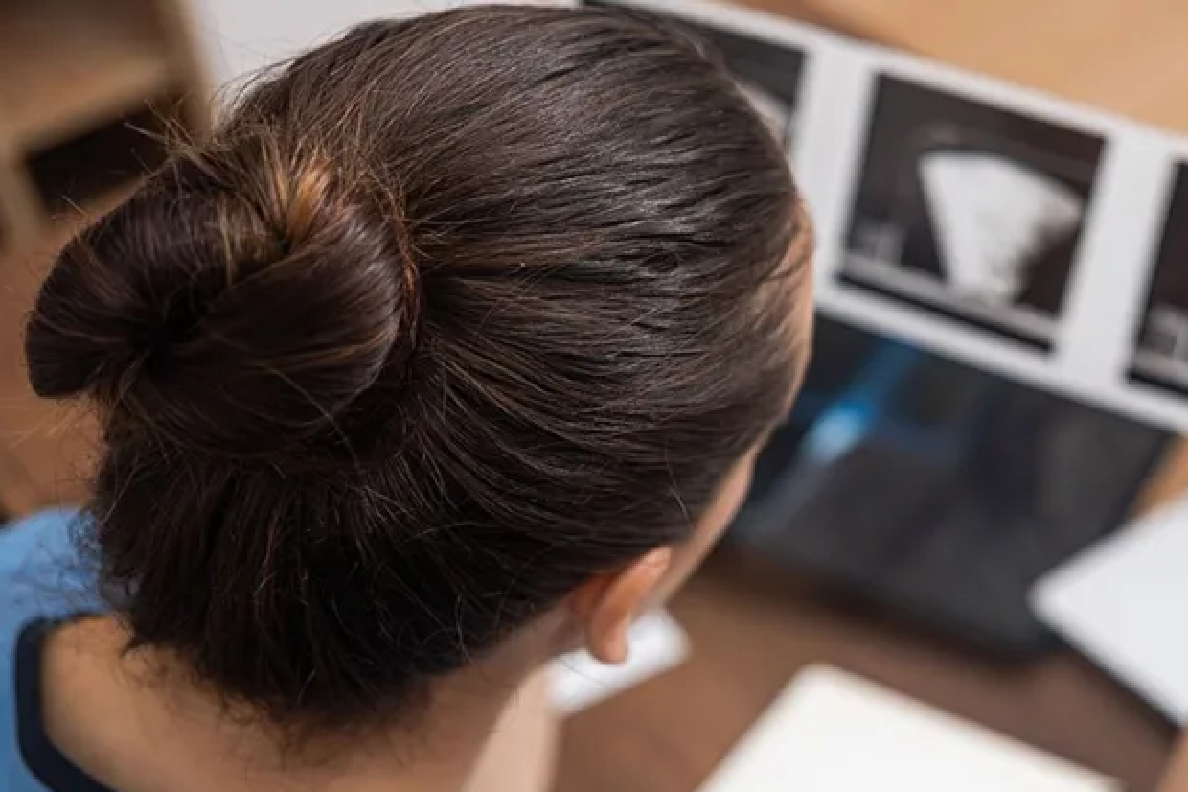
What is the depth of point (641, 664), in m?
0.91
